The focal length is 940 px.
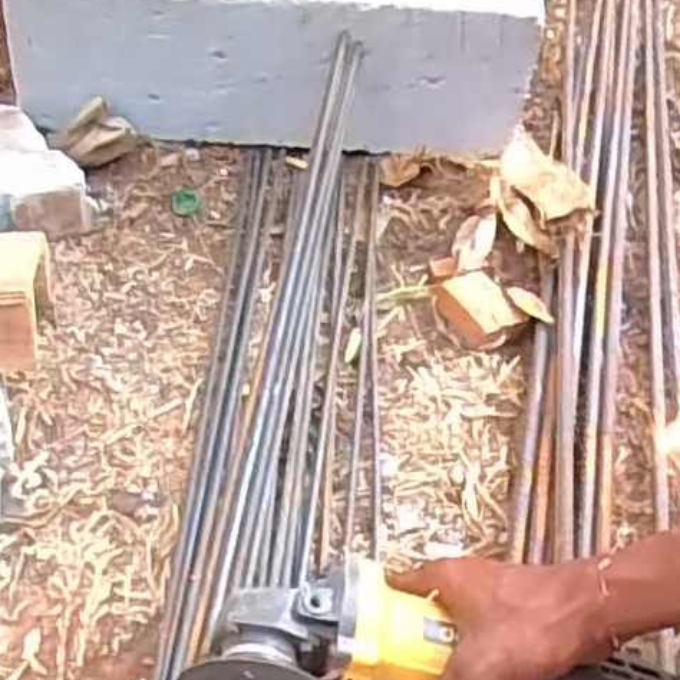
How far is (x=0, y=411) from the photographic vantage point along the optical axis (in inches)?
30.93

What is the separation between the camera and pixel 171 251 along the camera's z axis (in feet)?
3.459

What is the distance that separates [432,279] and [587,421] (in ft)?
0.828

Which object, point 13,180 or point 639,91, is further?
point 639,91

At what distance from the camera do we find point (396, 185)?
115.0 cm

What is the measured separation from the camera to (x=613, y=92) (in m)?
1.376

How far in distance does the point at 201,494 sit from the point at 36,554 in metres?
0.144

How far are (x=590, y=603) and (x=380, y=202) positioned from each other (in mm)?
712

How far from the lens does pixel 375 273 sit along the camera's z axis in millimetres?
1054

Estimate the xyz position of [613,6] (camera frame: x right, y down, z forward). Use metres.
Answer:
(0.447, -0.547, 1.549)

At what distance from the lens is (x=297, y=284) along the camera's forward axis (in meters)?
0.801

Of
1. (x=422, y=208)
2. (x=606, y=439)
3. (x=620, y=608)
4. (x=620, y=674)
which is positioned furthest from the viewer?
(x=422, y=208)

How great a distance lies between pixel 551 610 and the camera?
502mm

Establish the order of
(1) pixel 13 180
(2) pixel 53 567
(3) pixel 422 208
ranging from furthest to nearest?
(3) pixel 422 208 → (1) pixel 13 180 → (2) pixel 53 567

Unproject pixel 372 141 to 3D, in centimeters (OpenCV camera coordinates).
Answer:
(4.0, -25.0, 118.0)

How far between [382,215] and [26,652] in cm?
63.8

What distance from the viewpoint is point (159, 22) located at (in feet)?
3.497

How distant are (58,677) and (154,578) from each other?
104 mm

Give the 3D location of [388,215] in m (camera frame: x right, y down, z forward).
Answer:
(0.057, -0.148, 1.121)

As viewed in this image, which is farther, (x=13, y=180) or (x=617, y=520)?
(x=13, y=180)

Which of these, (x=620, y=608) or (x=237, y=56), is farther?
(x=237, y=56)

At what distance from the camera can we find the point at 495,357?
0.950 meters

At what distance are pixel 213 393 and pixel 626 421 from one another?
389 mm
